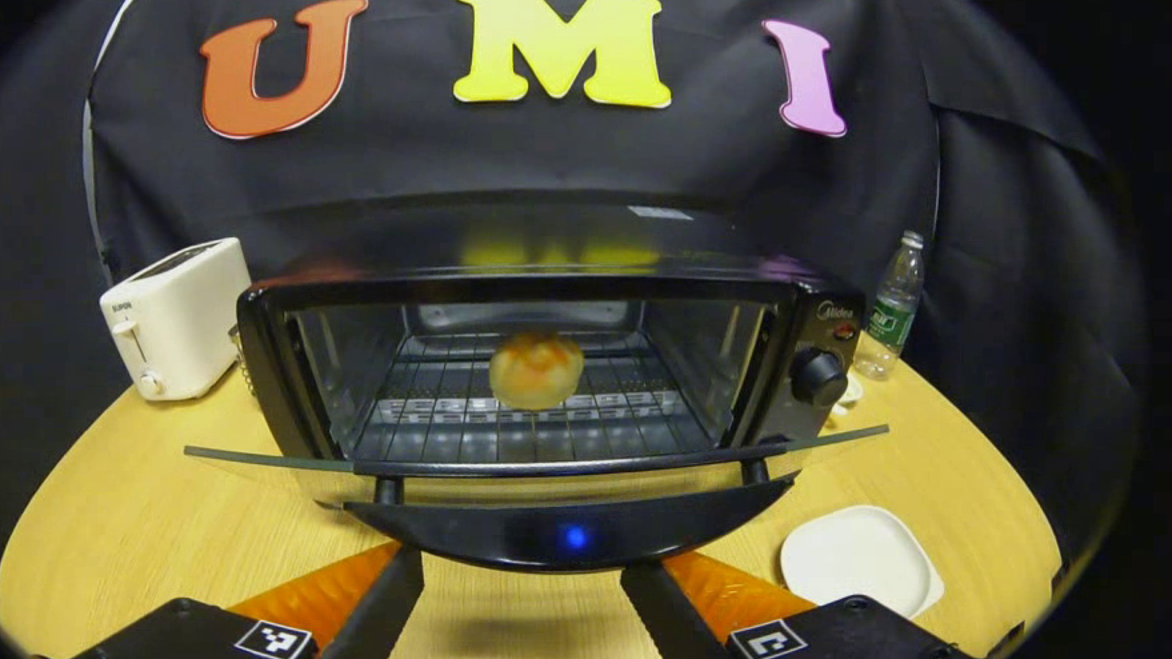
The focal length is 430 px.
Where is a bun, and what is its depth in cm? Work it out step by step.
Location: (538, 358)
Opposite edges: (490, 371), (582, 371)
Size in pixels = 582 − 490 = 92 px
True size ≈ 6.1 cm
Distance = focal length × true size / size in pixels = 430 × 6.1 / 92 = 28.5 cm
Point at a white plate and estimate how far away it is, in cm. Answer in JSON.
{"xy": [851, 551], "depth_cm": 20.7}
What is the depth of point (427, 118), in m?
0.494
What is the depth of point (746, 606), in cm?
8.7
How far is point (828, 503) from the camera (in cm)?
25.6
